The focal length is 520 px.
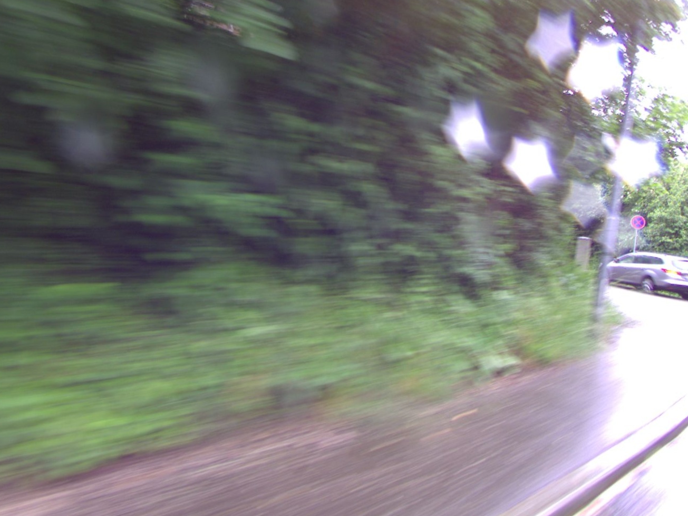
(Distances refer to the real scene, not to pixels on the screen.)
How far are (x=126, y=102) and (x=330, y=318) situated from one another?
2.28 metres

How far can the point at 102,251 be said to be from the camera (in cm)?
380

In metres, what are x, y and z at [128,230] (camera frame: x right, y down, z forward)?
(-1.58, -0.19, 3.81)

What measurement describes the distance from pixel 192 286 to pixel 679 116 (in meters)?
11.3

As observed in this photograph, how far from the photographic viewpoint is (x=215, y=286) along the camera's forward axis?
13.3ft

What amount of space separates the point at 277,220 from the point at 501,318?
266 cm

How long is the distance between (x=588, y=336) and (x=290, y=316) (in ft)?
14.1

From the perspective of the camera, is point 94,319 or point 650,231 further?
point 650,231

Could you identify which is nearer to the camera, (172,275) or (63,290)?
(63,290)

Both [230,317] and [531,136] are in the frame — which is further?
[531,136]

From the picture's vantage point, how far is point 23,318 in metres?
3.03

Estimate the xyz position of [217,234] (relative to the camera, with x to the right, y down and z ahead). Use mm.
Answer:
(-1039, -184, 4295)

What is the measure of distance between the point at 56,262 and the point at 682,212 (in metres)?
27.0

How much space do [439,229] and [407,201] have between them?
2.29 feet

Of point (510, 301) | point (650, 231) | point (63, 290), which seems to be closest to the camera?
point (63, 290)

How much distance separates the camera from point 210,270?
3617 millimetres

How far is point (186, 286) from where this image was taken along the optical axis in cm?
364

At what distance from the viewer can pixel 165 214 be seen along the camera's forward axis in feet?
11.9

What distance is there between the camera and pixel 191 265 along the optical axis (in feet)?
13.3

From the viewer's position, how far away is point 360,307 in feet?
15.5

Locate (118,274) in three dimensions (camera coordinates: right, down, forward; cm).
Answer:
(-163, 12, 375)

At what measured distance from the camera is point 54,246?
3666mm

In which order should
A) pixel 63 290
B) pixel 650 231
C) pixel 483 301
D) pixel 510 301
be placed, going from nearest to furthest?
pixel 63 290 < pixel 510 301 < pixel 483 301 < pixel 650 231
